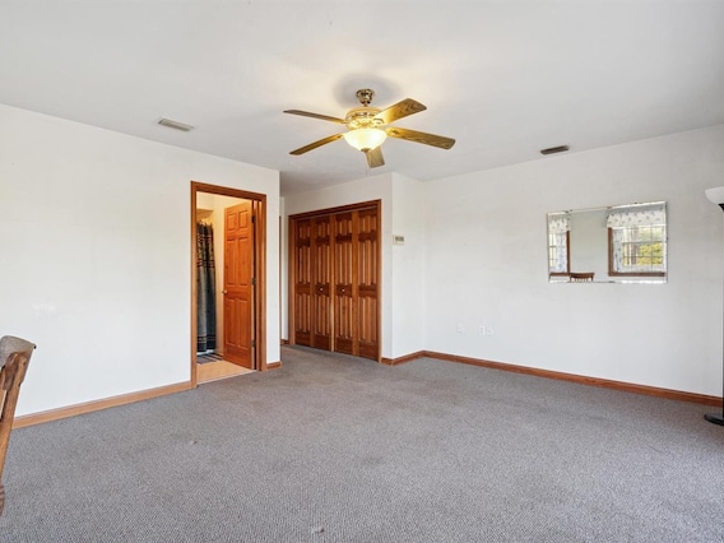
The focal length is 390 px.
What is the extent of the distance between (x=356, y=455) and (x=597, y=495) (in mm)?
1358

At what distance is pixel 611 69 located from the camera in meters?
2.46

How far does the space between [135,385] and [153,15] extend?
3.06 meters

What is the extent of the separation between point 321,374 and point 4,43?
372cm

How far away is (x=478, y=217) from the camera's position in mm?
4944

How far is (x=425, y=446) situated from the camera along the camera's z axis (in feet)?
8.70

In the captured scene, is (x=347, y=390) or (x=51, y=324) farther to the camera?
(x=347, y=390)

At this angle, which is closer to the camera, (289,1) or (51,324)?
(289,1)

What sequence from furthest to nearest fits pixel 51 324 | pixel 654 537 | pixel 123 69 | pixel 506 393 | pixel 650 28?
1. pixel 506 393
2. pixel 51 324
3. pixel 123 69
4. pixel 650 28
5. pixel 654 537

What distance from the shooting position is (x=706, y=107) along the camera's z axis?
3029 mm

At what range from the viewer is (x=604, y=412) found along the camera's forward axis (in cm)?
329

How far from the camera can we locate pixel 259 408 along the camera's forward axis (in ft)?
11.2

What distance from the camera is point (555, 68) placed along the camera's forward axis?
7.99ft

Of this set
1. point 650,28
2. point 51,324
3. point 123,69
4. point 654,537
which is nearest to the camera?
point 654,537

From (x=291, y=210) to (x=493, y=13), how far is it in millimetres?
4791

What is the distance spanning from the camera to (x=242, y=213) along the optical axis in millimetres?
4986

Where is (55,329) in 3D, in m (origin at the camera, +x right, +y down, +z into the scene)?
(-2.49, 0.47, 3.21)

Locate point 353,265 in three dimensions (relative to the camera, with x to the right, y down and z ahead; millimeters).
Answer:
(-116, -78, 5470)

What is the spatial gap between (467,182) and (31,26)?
429 cm

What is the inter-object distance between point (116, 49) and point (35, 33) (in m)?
0.37

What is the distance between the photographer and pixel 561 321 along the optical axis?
170 inches

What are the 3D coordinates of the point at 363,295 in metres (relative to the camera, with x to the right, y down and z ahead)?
(0.02, 0.32, 5.36)
